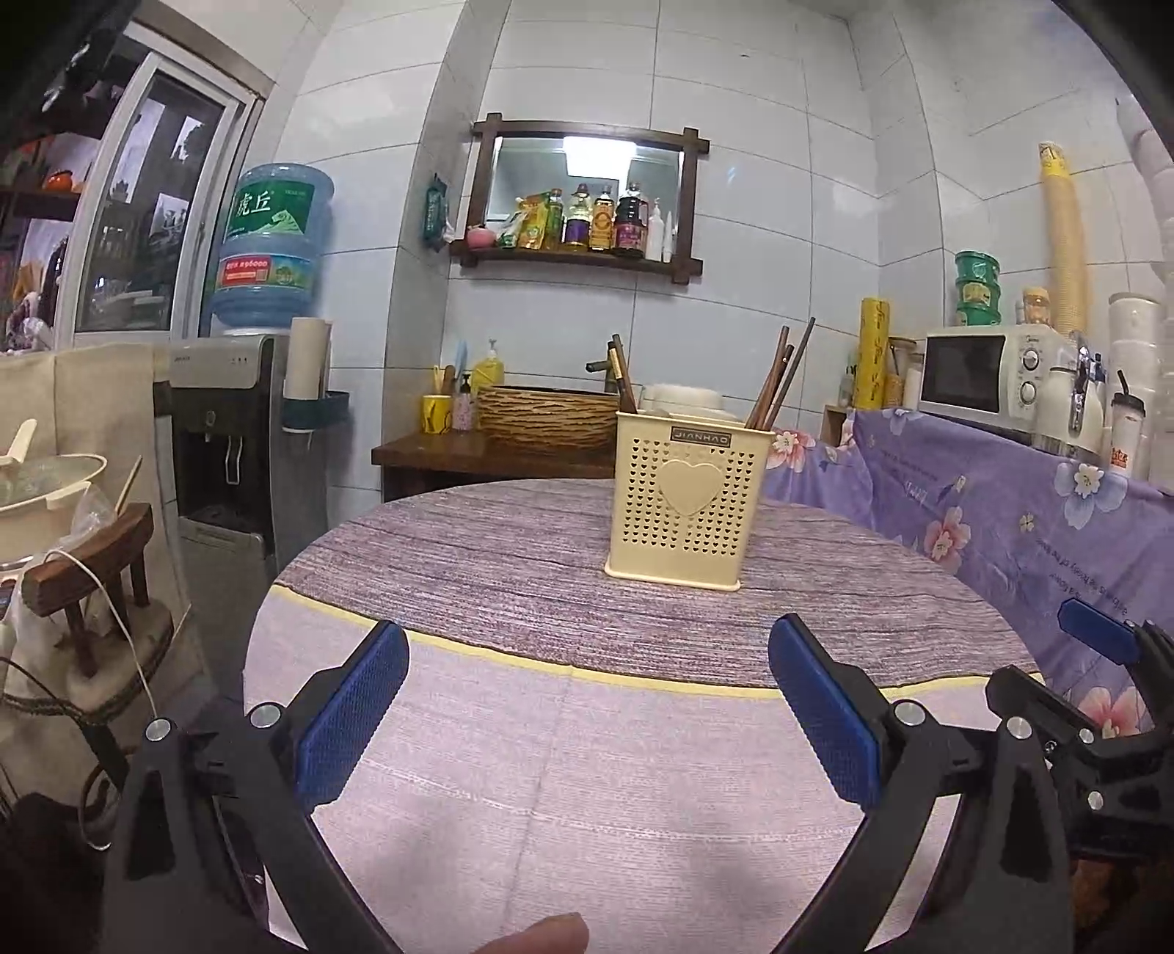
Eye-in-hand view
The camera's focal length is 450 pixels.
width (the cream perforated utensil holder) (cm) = 12.8
